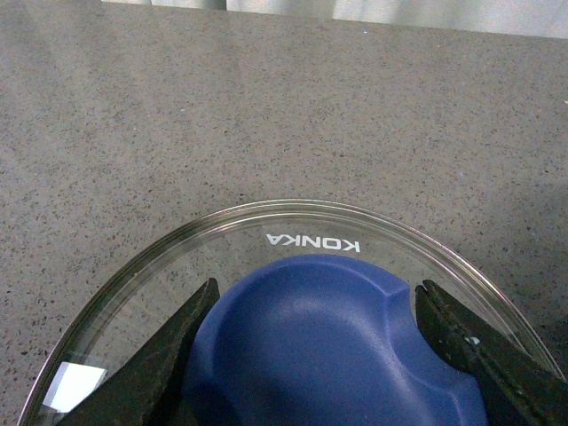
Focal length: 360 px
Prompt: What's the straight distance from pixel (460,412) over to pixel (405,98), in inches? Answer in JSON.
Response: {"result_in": 11.6}

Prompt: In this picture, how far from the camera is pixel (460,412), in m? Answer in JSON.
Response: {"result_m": 0.067}

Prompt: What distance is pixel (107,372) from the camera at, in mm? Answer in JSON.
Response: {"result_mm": 118}

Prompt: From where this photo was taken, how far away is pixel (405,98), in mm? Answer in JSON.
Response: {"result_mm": 313}

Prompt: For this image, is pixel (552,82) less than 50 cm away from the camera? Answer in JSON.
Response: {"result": true}

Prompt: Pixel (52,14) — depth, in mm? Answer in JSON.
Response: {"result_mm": 452}

